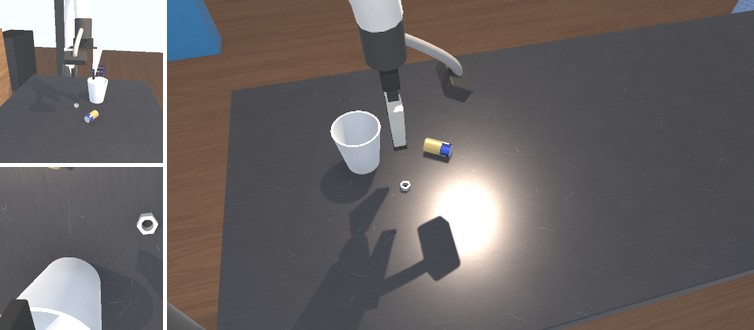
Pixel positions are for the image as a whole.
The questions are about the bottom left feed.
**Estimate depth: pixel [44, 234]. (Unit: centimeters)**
24.1cm

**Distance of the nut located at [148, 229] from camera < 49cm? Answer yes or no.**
yes

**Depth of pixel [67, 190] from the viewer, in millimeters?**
218mm

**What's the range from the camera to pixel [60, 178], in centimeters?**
21.5cm

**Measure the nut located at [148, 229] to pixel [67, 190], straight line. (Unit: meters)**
0.076m

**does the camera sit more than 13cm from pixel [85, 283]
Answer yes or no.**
yes

